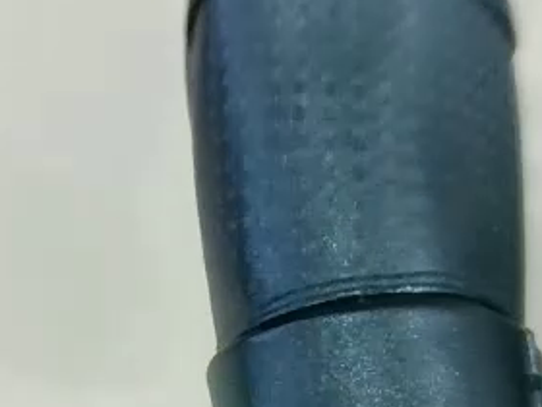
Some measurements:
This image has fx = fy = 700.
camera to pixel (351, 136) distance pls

Pixel (351, 136) has a depth from the camera of 129 millimetres.

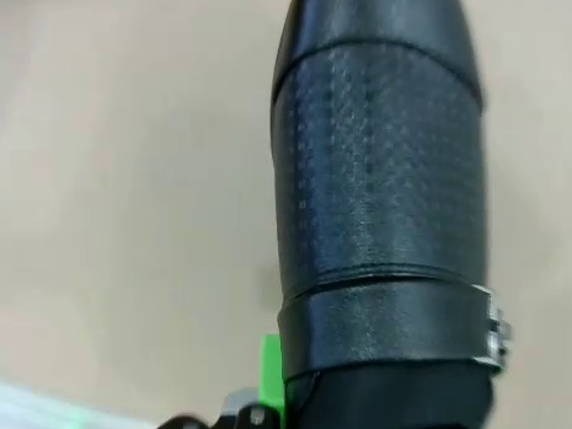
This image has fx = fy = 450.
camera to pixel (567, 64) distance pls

Pixel (567, 64) has a depth from the camera of 223 millimetres.

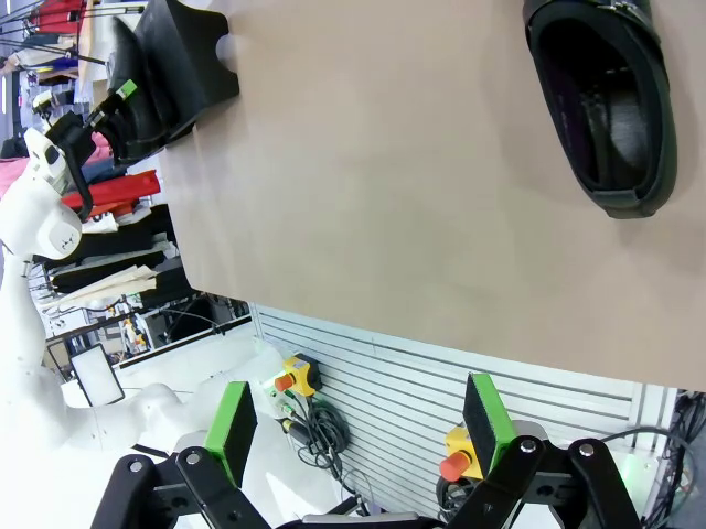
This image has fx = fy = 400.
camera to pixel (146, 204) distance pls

Pixel (146, 204) has a depth from the camera of 2031 millimetres.

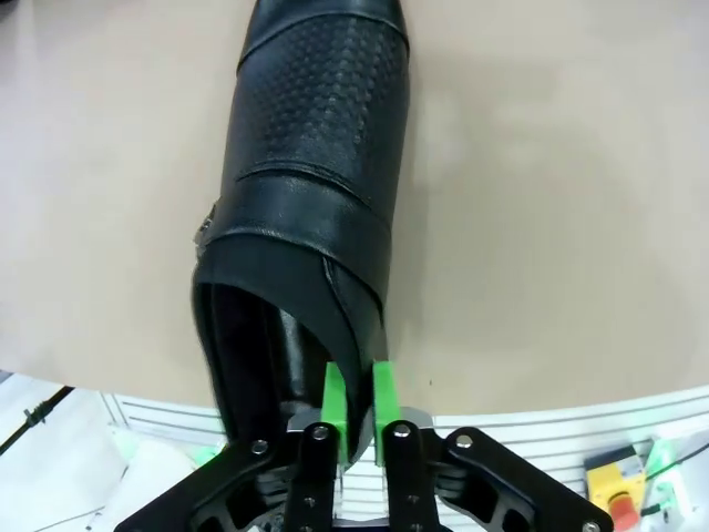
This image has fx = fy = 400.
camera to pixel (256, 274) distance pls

Pixel (256, 274) has a depth from the camera of 116 millimetres.

